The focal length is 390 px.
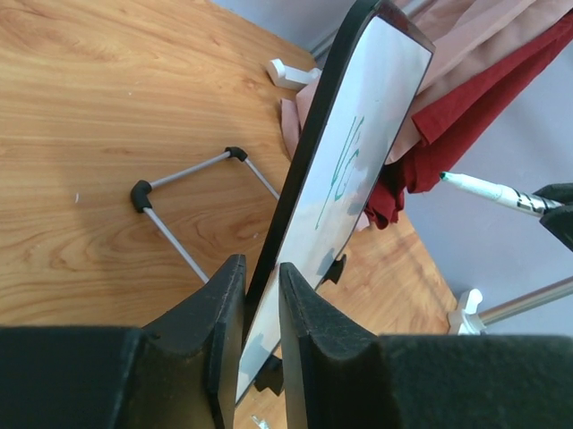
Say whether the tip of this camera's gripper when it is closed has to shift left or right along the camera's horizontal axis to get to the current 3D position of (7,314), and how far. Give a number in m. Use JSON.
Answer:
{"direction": "left", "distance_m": 0.119}

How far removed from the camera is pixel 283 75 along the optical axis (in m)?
0.57

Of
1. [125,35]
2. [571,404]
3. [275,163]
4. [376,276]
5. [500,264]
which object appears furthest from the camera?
[500,264]

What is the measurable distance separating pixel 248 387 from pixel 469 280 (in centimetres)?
74.2

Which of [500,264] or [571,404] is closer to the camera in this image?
[571,404]

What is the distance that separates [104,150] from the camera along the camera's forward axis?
0.26 metres

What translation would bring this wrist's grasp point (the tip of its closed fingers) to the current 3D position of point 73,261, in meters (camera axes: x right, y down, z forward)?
(-0.108, 0.006, 0.057)

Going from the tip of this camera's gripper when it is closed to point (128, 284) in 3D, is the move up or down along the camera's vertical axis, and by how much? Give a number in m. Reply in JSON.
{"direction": "down", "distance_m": 0.022}

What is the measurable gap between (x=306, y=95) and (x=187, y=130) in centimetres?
23.9

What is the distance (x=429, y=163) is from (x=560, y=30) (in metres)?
0.18

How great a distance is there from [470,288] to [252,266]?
2.164 feet

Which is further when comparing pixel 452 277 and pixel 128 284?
pixel 452 277

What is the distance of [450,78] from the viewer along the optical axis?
45.0 centimetres

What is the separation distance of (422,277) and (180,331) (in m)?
0.66

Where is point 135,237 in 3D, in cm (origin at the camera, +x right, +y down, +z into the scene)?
(-9.9, 1.5, 24.7)

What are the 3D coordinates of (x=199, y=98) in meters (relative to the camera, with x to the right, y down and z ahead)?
(-0.091, -0.120, 0.396)

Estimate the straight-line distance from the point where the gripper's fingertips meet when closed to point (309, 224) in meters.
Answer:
0.03

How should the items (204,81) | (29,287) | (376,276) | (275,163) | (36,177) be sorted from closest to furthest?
(29,287) < (36,177) < (204,81) < (275,163) < (376,276)

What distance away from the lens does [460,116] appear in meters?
0.48

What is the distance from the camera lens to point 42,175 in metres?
0.22

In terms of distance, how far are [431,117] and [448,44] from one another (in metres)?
0.08

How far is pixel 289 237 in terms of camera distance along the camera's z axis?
13.6cm

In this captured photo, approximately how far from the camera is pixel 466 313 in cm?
67.8

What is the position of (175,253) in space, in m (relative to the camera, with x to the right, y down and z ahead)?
(-0.079, 0.027, 0.268)

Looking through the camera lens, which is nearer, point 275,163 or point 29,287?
point 29,287

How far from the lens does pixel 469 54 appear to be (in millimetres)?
440

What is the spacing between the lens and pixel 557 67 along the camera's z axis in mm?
712
